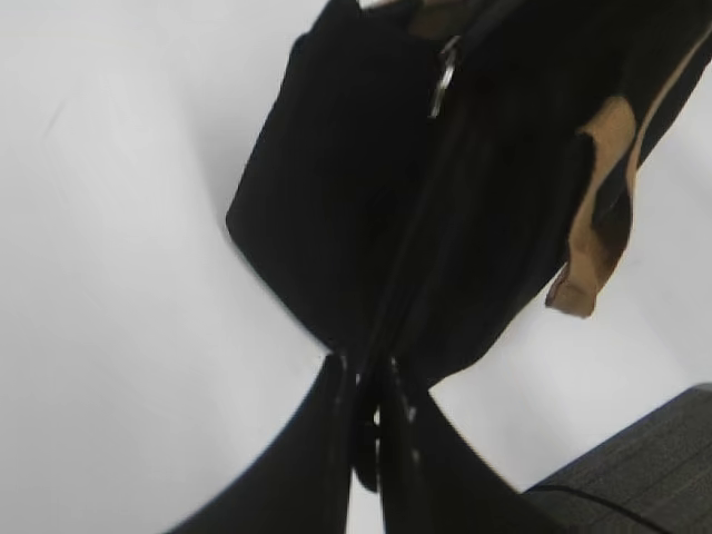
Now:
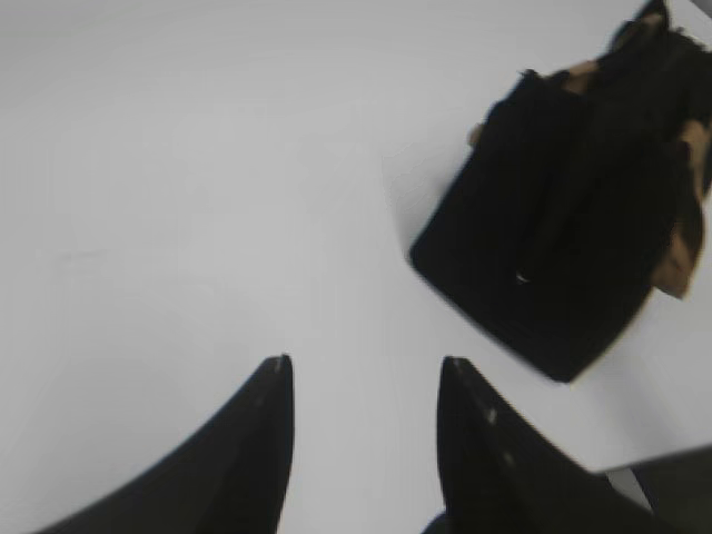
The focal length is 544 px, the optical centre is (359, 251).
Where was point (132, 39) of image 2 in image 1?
out of view
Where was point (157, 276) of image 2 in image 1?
out of view
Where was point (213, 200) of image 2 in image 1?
out of view
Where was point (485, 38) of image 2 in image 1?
out of view
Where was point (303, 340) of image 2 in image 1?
out of view
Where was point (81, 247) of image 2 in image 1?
out of view
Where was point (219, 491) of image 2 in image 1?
on the gripper
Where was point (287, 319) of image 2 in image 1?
out of view
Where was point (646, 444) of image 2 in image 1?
hidden
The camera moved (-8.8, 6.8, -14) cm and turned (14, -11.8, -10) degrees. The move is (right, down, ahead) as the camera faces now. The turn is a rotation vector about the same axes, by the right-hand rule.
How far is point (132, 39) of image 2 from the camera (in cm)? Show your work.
Match in image 1: out of view, so can't triangulate
Depth ≈ 55.2 cm
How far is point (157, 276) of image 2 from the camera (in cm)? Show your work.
Match in image 1: out of view, so can't triangulate
Depth ≈ 37.0 cm
